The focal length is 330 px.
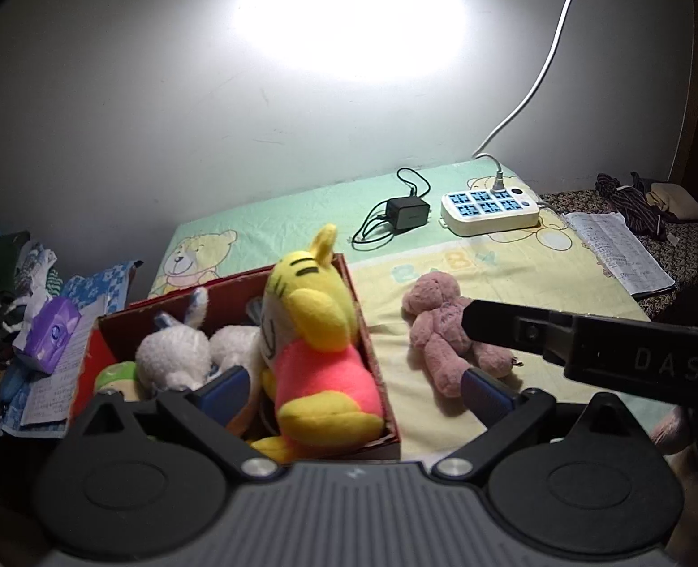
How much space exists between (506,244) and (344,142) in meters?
0.389

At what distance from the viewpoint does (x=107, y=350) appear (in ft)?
1.017

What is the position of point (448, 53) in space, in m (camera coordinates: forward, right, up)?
(0.550, 0.201, 0.479)

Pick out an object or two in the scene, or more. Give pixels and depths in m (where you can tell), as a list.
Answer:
- pink teddy bear (442, 335): 0.355 m
- yellow tiger plush (312, 330): 0.217 m
- green-topped toy (117, 376): 0.258 m
- white fluffy plush (178, 353): 0.261 m
- red cardboard box (353, 289)

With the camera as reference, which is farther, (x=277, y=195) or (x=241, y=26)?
(x=277, y=195)

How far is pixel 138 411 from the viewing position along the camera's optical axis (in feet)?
0.258

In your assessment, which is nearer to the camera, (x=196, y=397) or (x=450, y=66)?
(x=196, y=397)

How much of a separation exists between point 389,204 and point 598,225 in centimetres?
59.3

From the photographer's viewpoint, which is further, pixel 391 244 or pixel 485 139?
pixel 485 139

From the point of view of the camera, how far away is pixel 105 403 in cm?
7.4

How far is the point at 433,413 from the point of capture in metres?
0.325

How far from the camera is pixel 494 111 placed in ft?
2.133

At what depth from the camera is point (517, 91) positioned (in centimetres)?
61.7

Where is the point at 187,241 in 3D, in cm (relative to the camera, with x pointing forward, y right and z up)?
(64.1, -34.1, 9.0)

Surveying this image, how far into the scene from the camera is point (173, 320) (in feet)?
1.031

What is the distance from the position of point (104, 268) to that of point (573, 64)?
1342mm

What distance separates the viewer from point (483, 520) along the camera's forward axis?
0.042 meters

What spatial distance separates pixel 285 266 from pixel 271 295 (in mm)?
26
